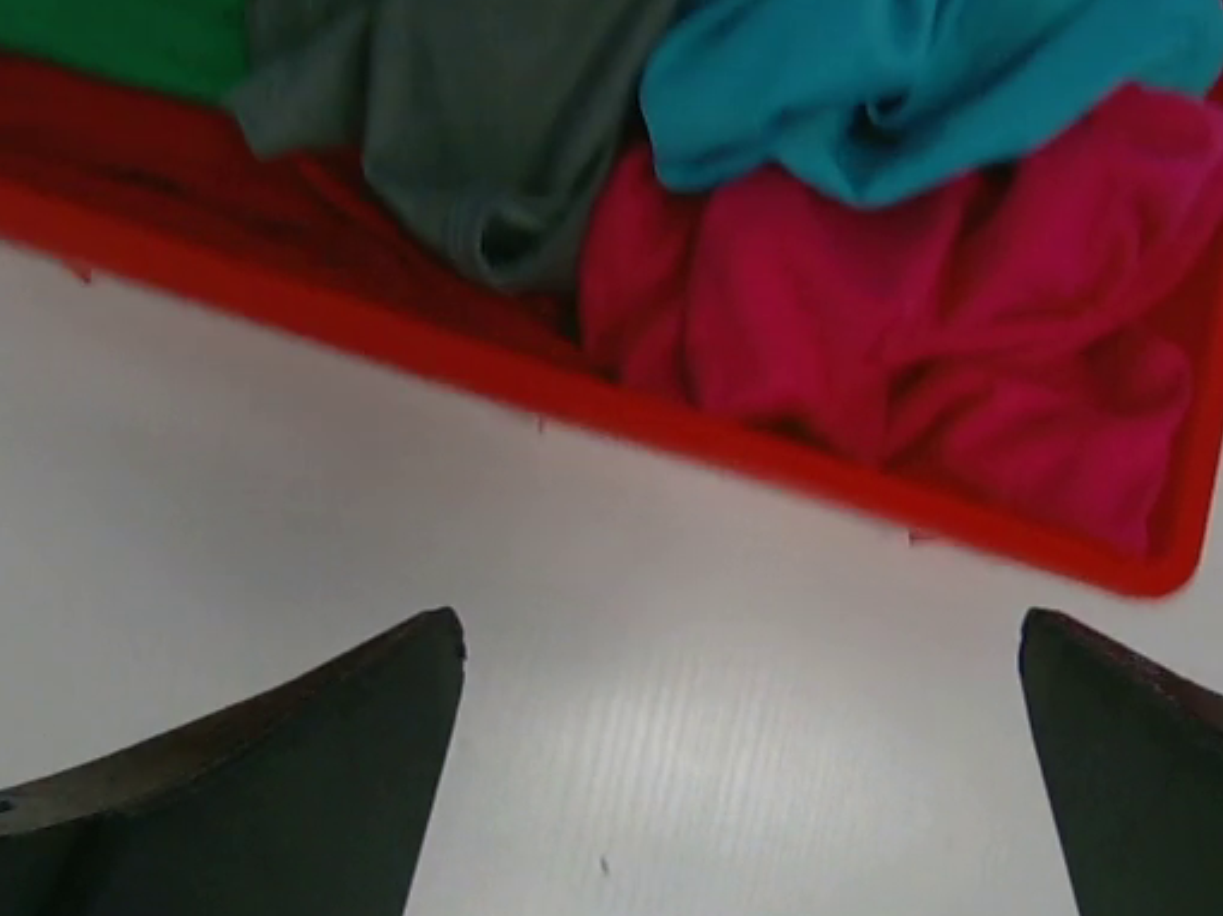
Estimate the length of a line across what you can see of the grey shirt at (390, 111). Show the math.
Physical span ≈ 10.2 cm
Opposite edges: (233, 111), (631, 111)
Span in the image = 631 - 233 = 398 px
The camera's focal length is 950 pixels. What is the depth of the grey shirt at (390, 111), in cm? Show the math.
Depth = focal length × physical span / span in the image = 950 × 10.2 / 398 = 24.3 cm
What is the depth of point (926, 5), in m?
0.250
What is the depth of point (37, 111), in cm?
25.2
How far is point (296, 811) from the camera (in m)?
0.097
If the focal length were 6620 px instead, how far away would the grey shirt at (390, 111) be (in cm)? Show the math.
Depth = focal length × physical span / span in the image = 6620 × 10.2 / 398 = 169.7 cm
